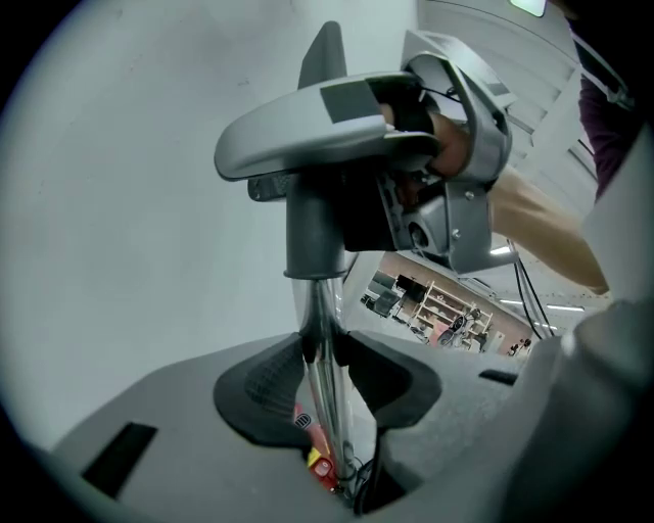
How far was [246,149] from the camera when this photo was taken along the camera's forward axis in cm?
6.2

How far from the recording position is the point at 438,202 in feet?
0.299

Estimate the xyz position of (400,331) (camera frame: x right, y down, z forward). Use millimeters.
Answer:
(2439, 2385, 4602)

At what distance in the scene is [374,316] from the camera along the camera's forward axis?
1.533 metres

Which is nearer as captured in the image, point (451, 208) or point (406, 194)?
point (451, 208)

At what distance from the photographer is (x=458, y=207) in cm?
8.6

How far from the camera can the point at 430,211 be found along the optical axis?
9.3 centimetres

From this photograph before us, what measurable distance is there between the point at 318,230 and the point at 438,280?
6355 millimetres

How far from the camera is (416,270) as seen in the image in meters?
5.177

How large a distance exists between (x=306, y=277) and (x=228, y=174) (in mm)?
73

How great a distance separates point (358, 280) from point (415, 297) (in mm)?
5338

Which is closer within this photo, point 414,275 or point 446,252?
point 446,252

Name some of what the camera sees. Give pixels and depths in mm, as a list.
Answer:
- chrome wand [319,305]: 89 mm

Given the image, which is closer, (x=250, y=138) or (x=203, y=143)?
(x=250, y=138)

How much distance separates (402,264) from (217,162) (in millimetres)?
6012

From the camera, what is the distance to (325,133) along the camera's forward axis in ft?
0.199

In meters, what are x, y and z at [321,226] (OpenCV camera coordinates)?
(-0.003, -0.019, 0.086)

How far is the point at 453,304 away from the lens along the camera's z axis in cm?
466.2
